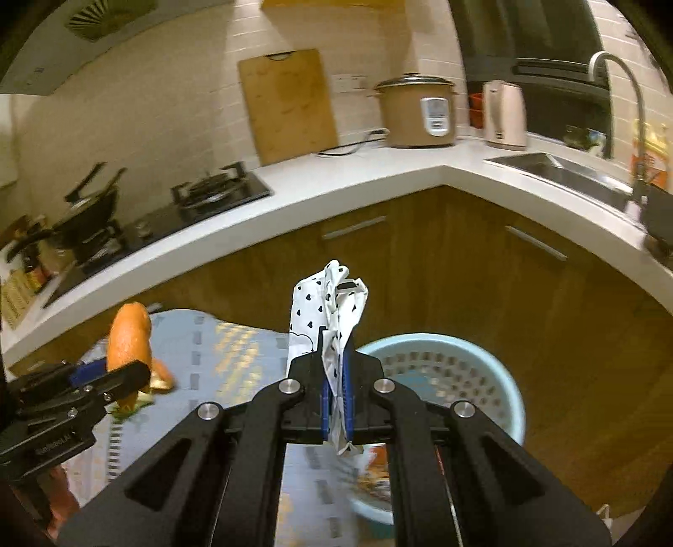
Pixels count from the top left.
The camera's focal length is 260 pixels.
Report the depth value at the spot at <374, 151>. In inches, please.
29.8
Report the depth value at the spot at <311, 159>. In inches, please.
31.8
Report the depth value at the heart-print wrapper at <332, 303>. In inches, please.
5.2
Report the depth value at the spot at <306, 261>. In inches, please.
20.9
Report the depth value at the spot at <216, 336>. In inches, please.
13.3
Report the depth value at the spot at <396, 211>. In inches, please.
21.9
